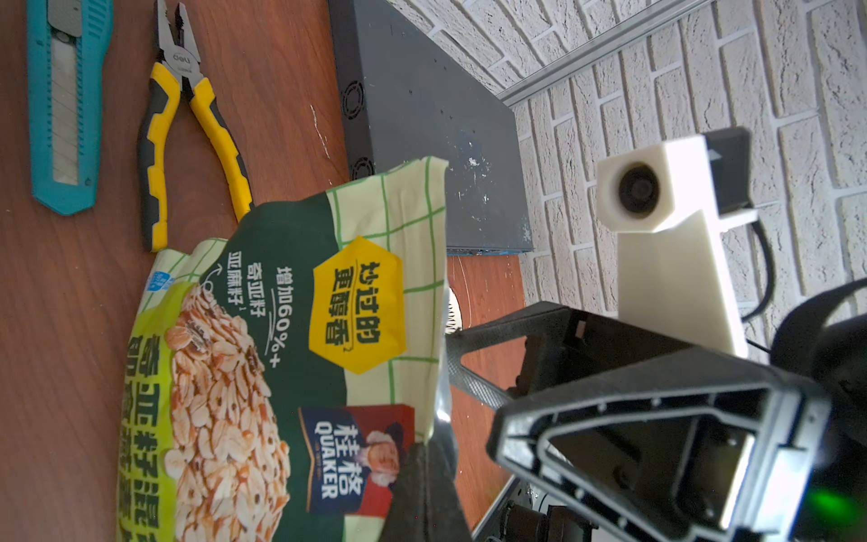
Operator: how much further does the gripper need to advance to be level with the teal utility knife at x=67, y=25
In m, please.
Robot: 0.165 m
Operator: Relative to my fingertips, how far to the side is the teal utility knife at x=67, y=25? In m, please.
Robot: Left by 0.215 m
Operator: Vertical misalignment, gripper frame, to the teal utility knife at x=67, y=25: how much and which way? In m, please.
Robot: Up by 0.133 m
